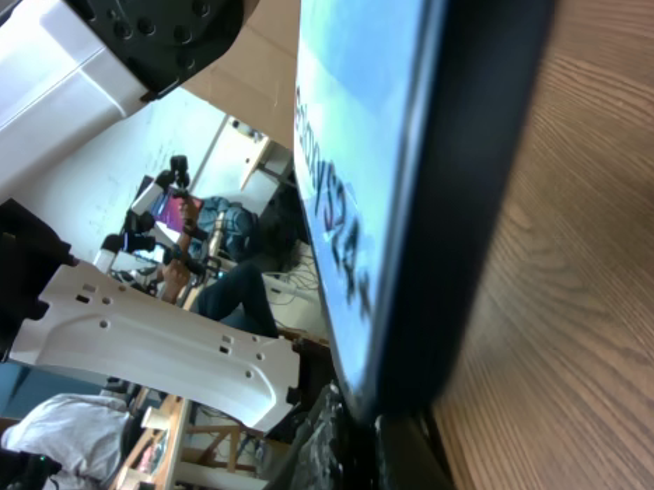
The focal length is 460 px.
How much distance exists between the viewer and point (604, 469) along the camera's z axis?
0.29 metres

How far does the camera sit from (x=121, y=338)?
0.35 metres

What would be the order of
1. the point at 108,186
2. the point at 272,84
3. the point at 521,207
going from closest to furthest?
the point at 521,207
the point at 272,84
the point at 108,186

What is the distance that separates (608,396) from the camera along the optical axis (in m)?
0.30

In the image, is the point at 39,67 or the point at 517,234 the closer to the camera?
the point at 39,67

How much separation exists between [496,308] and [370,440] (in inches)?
16.15

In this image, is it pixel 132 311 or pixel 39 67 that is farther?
pixel 132 311

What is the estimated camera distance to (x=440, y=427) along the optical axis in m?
0.45

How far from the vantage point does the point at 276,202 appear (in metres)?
3.99

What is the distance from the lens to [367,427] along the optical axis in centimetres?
7.4

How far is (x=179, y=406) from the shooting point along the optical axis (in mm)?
1799

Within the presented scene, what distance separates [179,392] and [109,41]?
27.3 cm

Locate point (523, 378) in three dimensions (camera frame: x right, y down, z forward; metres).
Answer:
(0.172, 0.117, 0.381)

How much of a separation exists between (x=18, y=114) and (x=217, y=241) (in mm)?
2912

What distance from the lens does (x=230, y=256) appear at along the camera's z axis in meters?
3.51

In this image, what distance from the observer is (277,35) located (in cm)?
78.8

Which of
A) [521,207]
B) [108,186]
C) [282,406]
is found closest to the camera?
[282,406]

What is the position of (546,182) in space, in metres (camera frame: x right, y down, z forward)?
(0.232, -0.066, 0.456)

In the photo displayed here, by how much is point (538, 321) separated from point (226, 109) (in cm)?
65.8

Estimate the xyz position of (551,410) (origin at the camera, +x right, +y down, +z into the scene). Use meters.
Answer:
(0.178, 0.132, 0.343)

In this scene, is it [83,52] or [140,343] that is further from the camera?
[140,343]

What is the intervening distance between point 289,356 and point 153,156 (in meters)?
3.89

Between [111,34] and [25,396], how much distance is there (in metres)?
4.84
